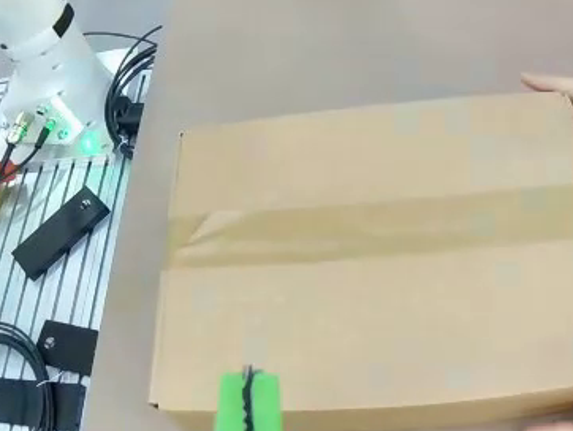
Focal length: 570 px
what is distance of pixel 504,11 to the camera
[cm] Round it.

66 cm

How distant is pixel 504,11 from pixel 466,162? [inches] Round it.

14 in

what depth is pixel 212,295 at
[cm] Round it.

40 cm

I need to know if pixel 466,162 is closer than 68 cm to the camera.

Yes

